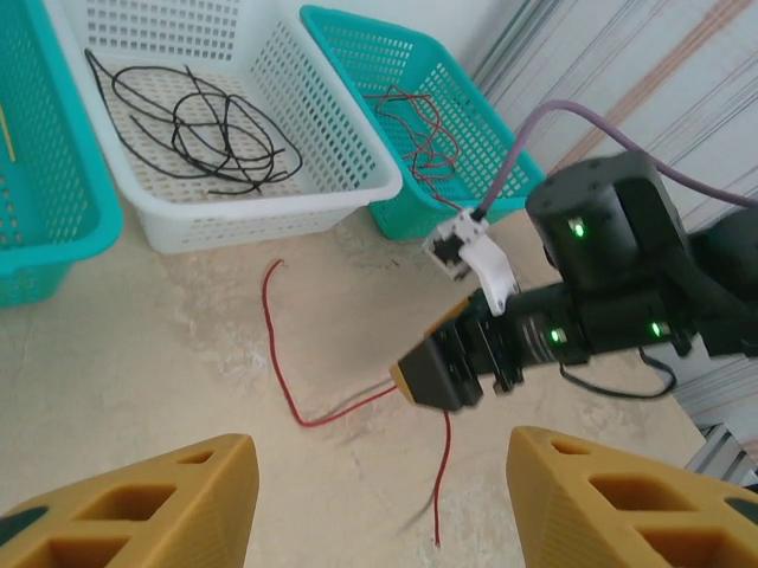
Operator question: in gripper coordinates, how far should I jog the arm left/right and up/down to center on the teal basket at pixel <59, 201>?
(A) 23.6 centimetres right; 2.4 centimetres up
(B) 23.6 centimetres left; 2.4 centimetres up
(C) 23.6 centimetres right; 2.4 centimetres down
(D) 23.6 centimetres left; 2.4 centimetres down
(D)
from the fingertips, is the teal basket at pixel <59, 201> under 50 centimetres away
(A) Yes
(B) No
(A)
